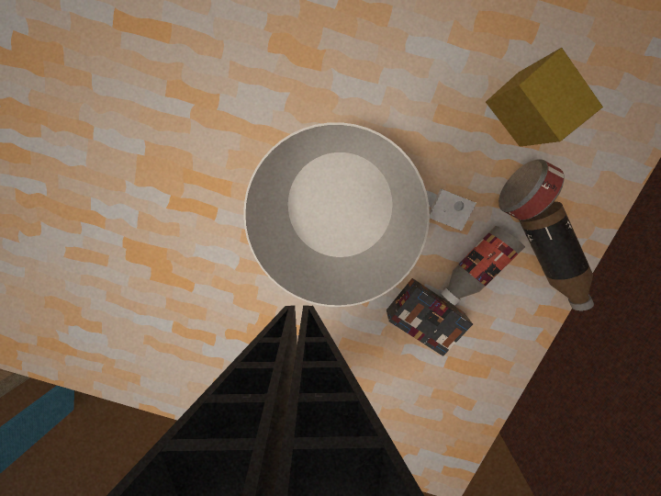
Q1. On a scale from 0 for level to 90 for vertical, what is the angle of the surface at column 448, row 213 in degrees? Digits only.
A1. 2

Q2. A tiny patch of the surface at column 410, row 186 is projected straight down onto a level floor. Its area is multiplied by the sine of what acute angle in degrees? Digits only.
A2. 7

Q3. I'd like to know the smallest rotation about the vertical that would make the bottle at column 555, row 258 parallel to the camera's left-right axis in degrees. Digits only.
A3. 58

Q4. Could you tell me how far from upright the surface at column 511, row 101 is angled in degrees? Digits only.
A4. 0

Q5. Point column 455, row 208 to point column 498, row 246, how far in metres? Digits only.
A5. 0.09

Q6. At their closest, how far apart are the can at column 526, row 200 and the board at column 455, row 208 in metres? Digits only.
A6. 0.03

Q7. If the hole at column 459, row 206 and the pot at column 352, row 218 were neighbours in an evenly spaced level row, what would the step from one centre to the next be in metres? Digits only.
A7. 0.20

